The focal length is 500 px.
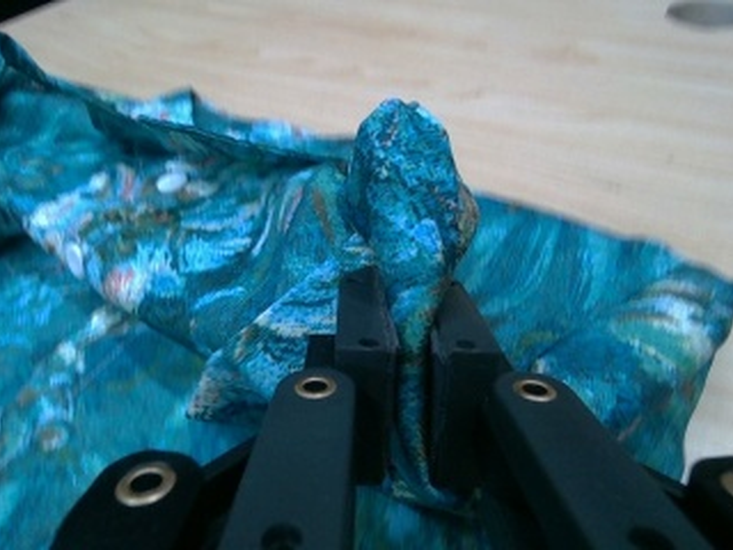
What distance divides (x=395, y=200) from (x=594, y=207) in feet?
0.455

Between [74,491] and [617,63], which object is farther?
[617,63]

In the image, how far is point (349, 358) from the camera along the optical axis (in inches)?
2.98

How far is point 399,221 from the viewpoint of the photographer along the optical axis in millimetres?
99

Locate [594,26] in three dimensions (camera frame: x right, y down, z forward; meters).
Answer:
(0.148, -0.162, 0.326)

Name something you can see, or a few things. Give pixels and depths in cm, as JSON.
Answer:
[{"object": "shirt", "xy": [411, 173], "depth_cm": 10.0}]

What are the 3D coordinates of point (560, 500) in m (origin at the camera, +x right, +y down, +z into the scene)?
(0.020, 0.023, 0.051)

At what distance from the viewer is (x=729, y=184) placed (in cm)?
21.0

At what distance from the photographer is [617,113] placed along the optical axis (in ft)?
0.834

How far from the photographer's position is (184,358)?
0.546 ft

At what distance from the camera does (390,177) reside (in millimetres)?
101

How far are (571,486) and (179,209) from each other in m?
0.174

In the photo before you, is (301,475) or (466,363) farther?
(466,363)

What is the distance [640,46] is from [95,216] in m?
0.313

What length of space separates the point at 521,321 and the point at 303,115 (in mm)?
182

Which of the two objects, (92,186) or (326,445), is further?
(92,186)

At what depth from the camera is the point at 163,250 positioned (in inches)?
6.90

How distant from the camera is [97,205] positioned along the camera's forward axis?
0.643 feet
